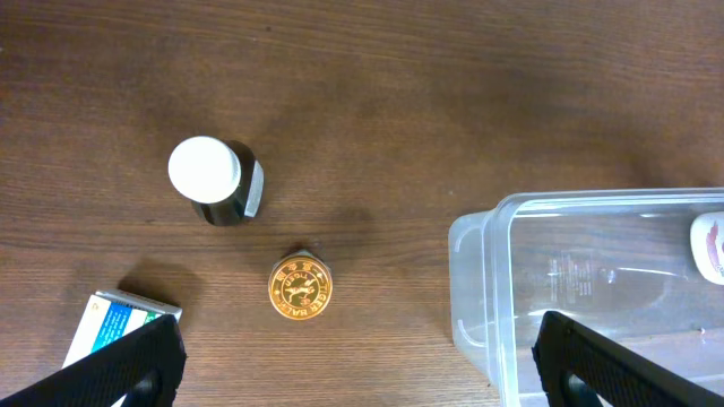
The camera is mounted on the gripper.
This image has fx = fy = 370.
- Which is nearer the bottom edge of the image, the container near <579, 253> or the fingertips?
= the fingertips
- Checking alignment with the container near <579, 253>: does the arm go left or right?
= right
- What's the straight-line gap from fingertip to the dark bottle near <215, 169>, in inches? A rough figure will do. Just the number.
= 4
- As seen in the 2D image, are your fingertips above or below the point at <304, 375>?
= above
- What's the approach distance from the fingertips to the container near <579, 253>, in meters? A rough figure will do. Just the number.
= 0.20
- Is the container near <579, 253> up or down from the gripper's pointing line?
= down
